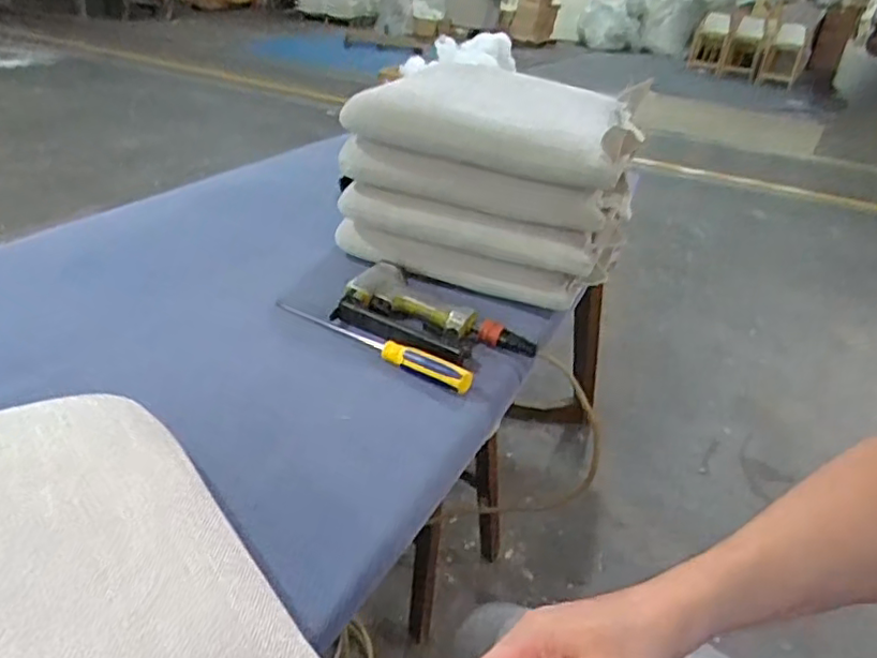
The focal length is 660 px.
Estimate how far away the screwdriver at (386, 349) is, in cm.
77.7
